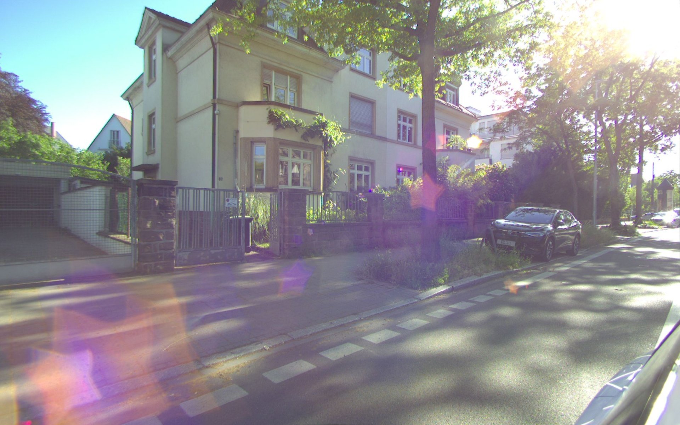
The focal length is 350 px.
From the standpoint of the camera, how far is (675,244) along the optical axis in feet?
49.8

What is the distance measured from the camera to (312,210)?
14.5 meters

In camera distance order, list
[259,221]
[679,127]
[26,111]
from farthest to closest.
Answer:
[26,111]
[679,127]
[259,221]

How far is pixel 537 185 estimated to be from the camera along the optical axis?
26306mm

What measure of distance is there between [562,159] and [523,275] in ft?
80.6

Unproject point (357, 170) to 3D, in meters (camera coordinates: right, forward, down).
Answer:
(1.14, 18.54, -1.92)

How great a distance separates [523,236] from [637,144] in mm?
33149

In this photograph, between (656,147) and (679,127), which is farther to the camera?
(656,147)

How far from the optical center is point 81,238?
12.6 meters

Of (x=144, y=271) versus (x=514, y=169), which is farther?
(x=514, y=169)

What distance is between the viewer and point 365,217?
37.4ft

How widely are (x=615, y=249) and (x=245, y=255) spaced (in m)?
13.9

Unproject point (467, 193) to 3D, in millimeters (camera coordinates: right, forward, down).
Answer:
(6371, 16926, -678)

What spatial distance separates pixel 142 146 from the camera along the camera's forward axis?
1788 cm

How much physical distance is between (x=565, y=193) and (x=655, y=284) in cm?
2251

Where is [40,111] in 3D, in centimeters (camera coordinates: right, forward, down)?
(-3344, 3983, -1059)

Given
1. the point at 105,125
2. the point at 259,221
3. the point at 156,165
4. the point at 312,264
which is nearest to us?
the point at 312,264

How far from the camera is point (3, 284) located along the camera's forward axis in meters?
5.72

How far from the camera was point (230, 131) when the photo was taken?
13408 mm

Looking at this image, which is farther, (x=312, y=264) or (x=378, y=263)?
(x=312, y=264)

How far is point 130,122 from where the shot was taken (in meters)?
22.0

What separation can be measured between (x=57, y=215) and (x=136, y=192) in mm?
16428

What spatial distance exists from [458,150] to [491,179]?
2806 millimetres
